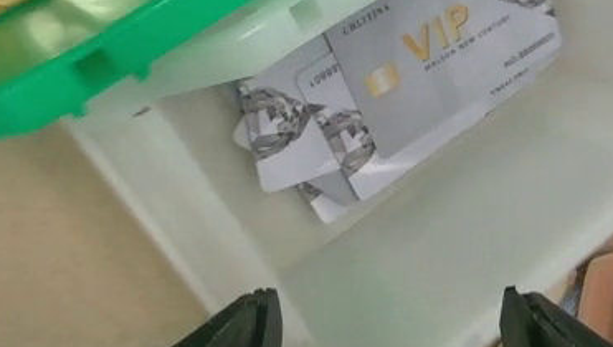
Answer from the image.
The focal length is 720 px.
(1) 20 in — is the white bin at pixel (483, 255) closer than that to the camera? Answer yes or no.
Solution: yes
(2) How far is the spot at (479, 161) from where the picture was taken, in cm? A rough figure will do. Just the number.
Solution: 26
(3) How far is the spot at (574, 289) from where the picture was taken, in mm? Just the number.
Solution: 331
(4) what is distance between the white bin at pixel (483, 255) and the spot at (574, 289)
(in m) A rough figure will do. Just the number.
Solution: 0.13
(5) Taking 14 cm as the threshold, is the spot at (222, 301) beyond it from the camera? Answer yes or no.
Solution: yes
